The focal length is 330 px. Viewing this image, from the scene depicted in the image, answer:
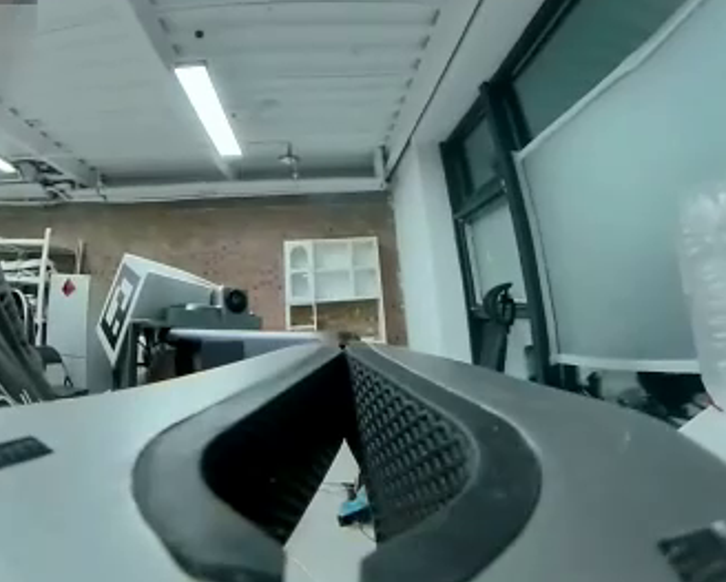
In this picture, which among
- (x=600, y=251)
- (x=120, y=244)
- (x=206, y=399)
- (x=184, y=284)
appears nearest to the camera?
(x=206, y=399)

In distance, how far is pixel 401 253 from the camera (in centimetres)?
368.9

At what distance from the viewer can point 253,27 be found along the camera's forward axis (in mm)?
1533

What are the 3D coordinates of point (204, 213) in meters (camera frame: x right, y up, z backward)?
(-1.859, 0.826, -3.603)

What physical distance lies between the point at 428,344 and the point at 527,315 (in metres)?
1.228

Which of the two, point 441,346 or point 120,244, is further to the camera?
point 120,244

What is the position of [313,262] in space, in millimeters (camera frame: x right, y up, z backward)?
(-535, 297, -3602)

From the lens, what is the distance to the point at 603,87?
112.2cm

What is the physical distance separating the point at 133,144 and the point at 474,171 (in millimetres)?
3241

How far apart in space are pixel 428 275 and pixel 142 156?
3092mm

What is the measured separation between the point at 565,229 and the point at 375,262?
7.494 ft

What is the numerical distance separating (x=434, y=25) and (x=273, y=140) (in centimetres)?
198.0

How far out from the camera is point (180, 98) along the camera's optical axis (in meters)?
1.963

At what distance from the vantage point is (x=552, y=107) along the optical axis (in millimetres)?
1560

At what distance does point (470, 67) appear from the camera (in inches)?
71.83

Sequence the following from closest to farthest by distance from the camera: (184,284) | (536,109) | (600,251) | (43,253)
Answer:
(184,284), (600,251), (536,109), (43,253)

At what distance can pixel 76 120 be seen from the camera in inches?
80.72

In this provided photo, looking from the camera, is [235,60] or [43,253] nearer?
[235,60]

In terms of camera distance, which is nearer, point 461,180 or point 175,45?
point 175,45

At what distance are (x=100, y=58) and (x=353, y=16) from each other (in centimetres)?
174.1

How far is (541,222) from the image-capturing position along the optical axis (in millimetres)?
1858

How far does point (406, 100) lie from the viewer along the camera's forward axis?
101.61 inches

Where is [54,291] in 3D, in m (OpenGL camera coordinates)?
(-3.049, -0.235, -2.689)
